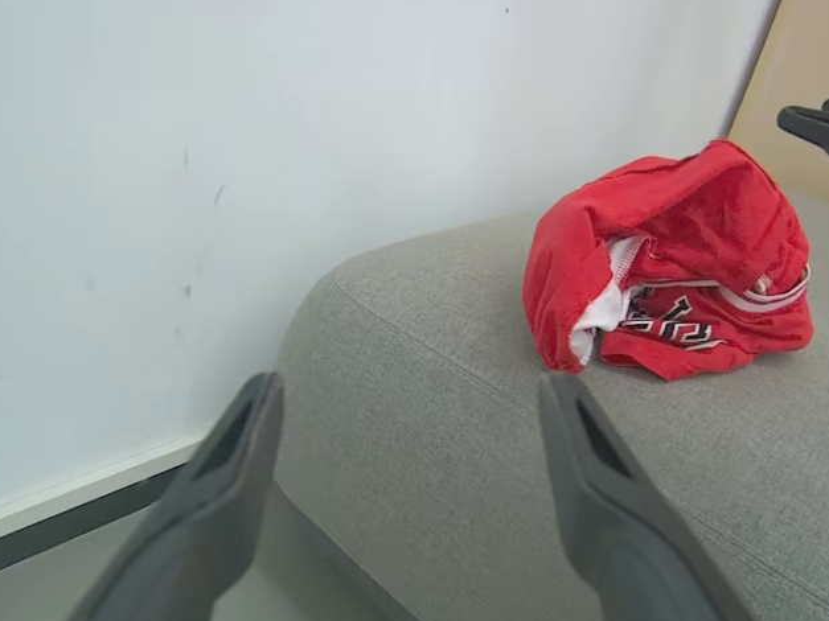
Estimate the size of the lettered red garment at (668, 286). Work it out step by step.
True size ≈ 16.8 cm
Edge pixels: (638, 160), (689, 374)
Size in the image = √((689 - 638)² + (374 - 160)²) = 220 px
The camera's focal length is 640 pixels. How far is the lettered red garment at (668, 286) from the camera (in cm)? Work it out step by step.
Depth = focal length × true size / size in the image = 640 × 16.8 / 220 = 48.9 cm
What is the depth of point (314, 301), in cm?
56.1
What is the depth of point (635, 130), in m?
1.125
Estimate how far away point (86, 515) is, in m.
0.656
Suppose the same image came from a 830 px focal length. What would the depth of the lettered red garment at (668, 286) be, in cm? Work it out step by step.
Depth = focal length × true size / size in the image = 830 × 16.8 / 220 = 63.4 cm
